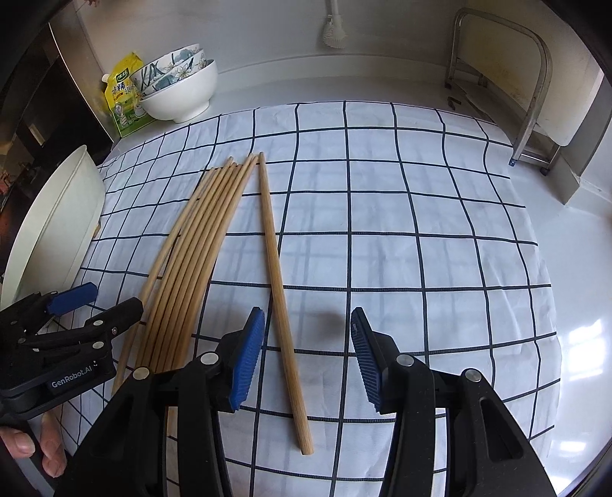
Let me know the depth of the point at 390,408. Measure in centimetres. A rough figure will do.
6 centimetres
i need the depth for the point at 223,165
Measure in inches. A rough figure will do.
8 inches
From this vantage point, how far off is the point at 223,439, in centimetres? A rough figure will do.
10 centimetres
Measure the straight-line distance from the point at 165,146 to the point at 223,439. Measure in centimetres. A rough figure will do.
31 centimetres
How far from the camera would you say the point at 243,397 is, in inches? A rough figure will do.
3 inches
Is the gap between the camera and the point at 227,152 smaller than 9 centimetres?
no
